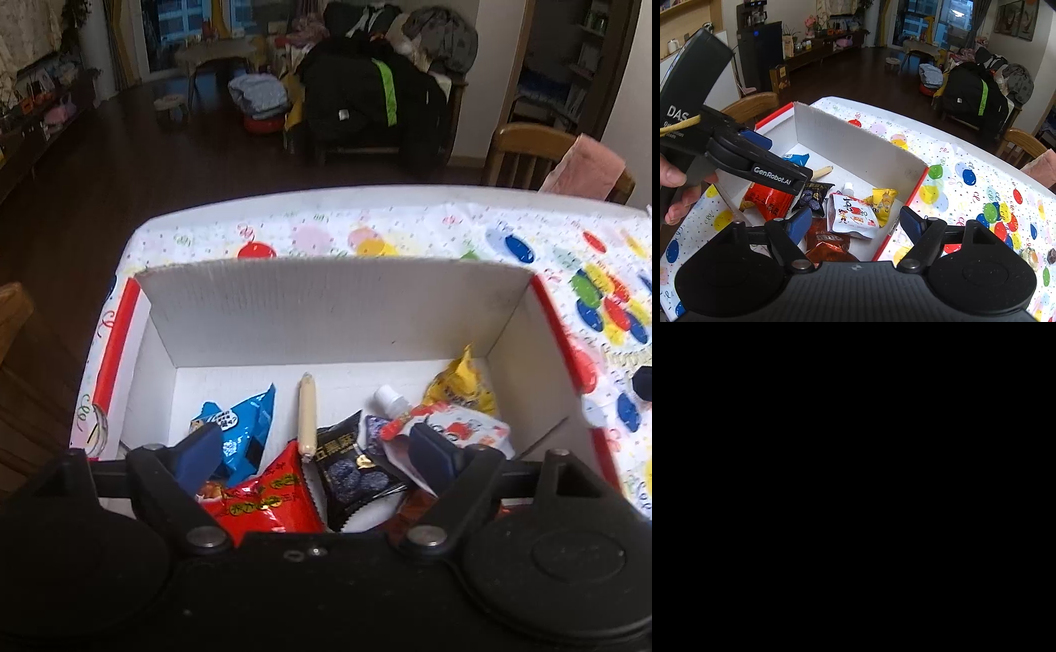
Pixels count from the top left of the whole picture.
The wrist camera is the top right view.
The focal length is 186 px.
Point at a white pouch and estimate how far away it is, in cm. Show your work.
Position in the image: (851, 214)
Edges: (827, 211), (877, 221)
Apparent size = sqrt((877 - 827)^2 + (221 - 211)^2) = 51 px
True size: about 7.6 cm
Distance from the camera = focal length * true size / apparent size = 186 * 7.6 / 51 = 27.7 cm
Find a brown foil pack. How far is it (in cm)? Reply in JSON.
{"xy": [828, 245], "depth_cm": 22.1}
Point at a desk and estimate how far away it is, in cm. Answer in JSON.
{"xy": [969, 187], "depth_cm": 36.3}
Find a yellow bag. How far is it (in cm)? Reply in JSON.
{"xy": [882, 201], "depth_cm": 29.1}
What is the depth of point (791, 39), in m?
1.929
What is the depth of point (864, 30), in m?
3.435
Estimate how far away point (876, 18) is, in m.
3.402
